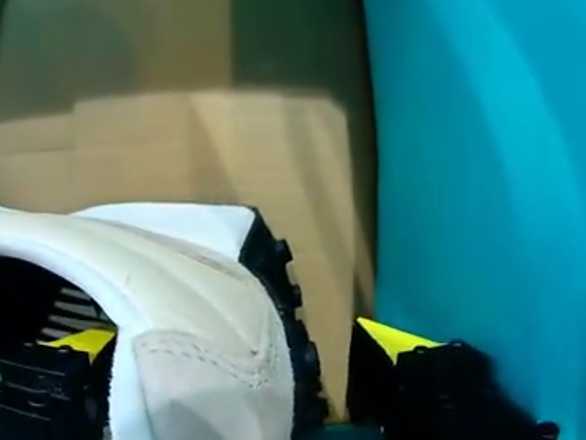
depth reading for point [5, 59]: 0.126 meters
point [335, 252]–point [417, 41] distance: 0.096 meters
farther object (point [352, 145] | point [519, 151]): point [352, 145]
extra camera distance point [48, 187] compared to point [417, 41]: 0.027 meters
